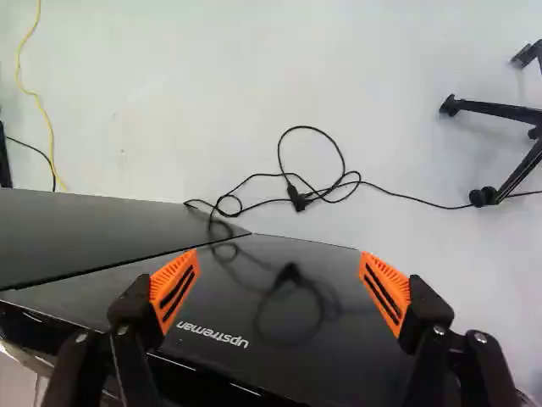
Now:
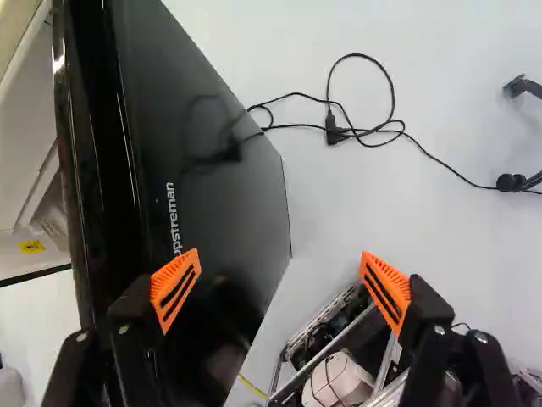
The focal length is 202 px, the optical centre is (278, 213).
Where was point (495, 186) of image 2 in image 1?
[470, 203]
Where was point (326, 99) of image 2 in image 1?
[282, 172]
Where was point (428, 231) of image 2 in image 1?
[422, 266]
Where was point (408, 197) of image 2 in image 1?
[389, 238]
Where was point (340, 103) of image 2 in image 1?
[295, 172]
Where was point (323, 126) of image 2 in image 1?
[288, 197]
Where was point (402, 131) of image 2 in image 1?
[359, 179]
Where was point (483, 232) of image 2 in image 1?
[476, 250]
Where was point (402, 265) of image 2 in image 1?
hidden
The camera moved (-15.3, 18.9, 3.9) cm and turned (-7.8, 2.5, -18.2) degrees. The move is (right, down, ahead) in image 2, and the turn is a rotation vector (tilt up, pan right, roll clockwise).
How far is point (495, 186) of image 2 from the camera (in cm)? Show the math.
Match in image 1: (470, 203)
Lens distortion: too large to triangulate
Depth by eye ≈ 78.3 cm
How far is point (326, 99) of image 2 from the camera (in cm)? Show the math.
Match in image 1: (282, 172)
Lens distortion: small
With the camera's turn undone = (282, 172) rotated by (7.8, -2.5, 18.2) degrees = (291, 145)
Parallax in y = 145 − 99 = 46 px
Pixels from centre = 145 − 213 = -68 px
Depth = (focal length × move down − pixels from centre × move ahead) ÷ parallax = (202 × 18.9 − (-68) × 3.9) ÷ 46 = (3817.8 − (-265.2)) ÷ 46 = 4083 ÷ 46 = 88.8 cm
